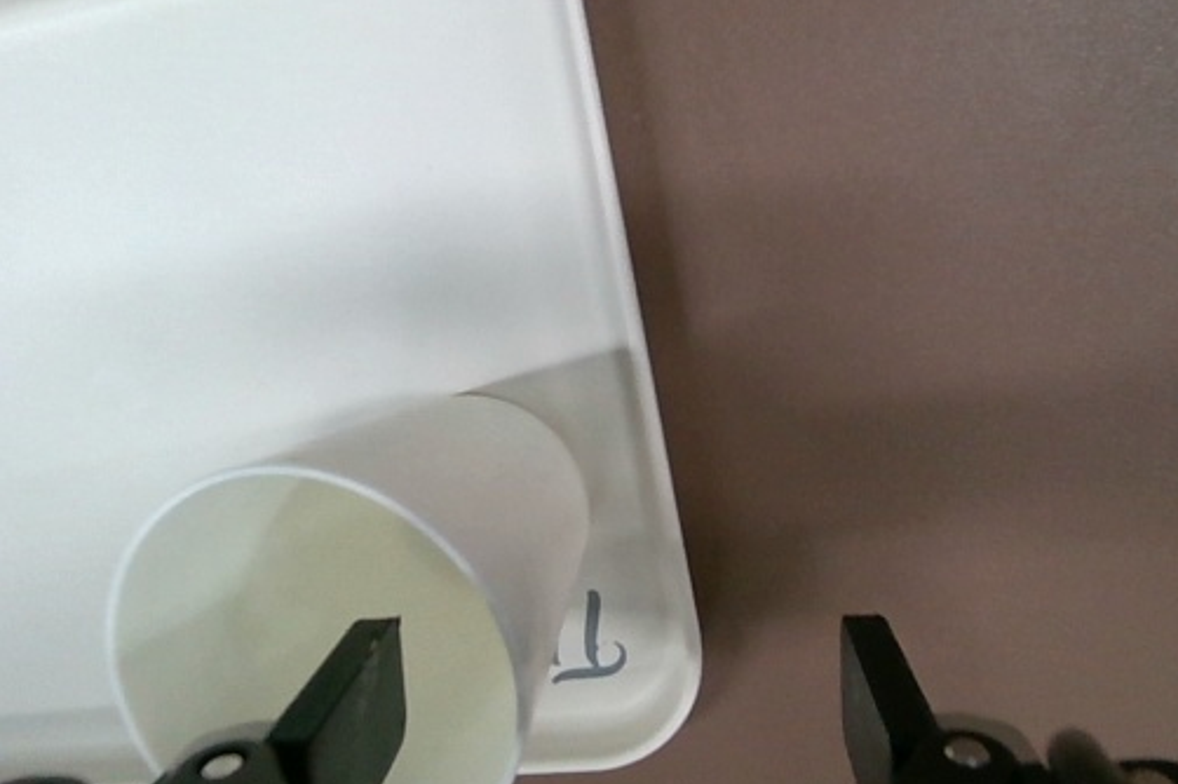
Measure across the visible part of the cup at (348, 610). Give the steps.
Real size ~ 7.6 cm
Edge pixels: (134, 541), (545, 674)
Size in pixels = sqrt((545 - 134)**2 + (674 - 541)**2) = 432 px
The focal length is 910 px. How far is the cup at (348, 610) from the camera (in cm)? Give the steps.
Distance from the camera = focal length * real size / size in pixels = 910 * 7.6 / 432 = 16.0 cm
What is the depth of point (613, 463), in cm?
22.4
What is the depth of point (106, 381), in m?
0.245
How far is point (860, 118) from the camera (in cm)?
20.5
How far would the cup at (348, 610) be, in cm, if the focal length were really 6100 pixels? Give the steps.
Distance from the camera = focal length * real size / size in pixels = 6100 * 7.6 / 432 = 107.3 cm
